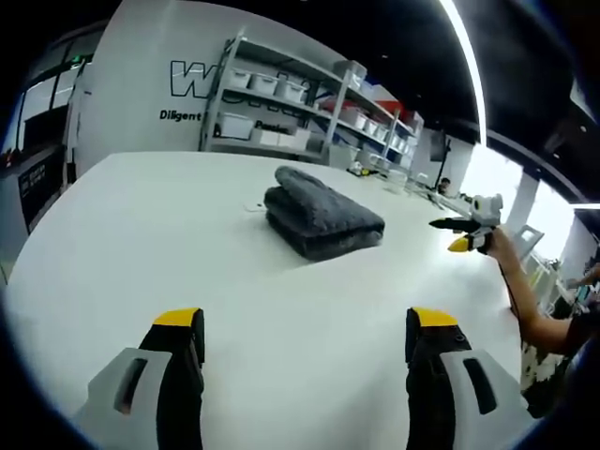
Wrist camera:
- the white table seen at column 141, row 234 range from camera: 201 millimetres
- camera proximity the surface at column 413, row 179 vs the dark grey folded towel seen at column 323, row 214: the dark grey folded towel seen at column 323, row 214
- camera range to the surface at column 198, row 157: 674 millimetres
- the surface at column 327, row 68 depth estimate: 2531 millimetres
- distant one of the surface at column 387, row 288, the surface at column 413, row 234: the surface at column 413, row 234
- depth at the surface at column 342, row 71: 2255 millimetres
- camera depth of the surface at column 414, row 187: 1376 millimetres
